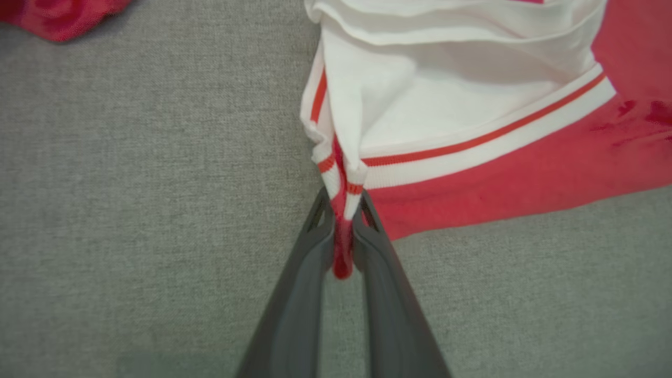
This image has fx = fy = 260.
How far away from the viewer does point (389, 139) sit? about 11.7 cm
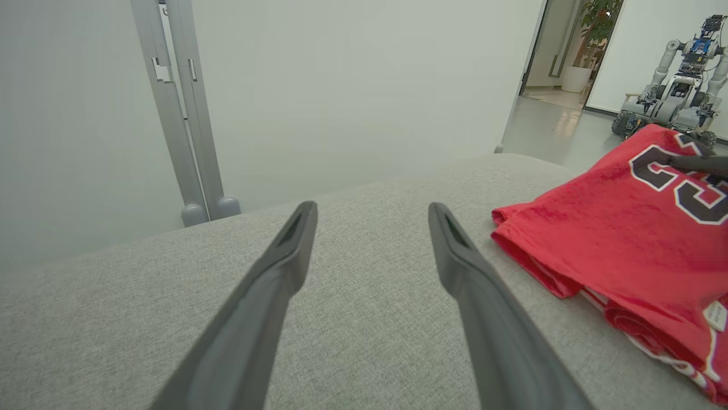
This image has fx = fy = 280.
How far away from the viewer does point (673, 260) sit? about 21.0 cm
